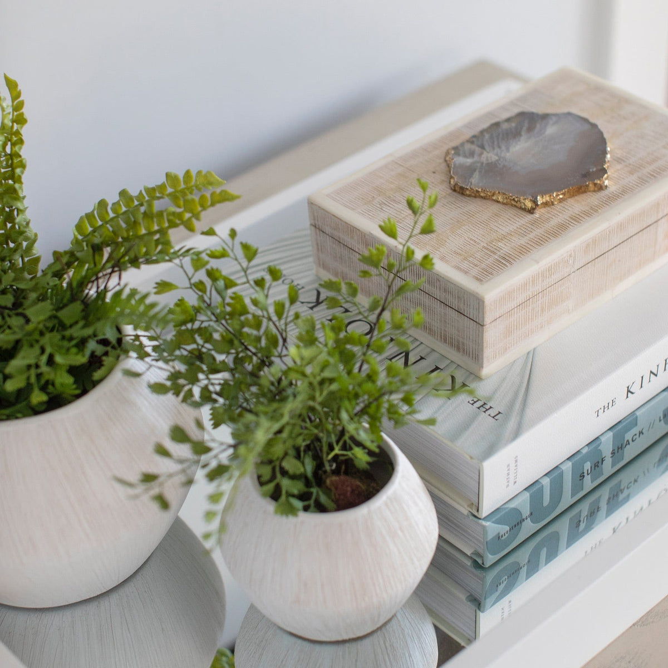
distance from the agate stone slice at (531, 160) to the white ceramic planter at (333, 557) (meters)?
0.312m
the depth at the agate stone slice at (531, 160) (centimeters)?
82.8cm
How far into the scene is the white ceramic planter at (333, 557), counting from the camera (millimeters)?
636mm
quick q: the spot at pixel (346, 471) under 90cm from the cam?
yes
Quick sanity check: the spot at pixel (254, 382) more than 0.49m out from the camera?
yes
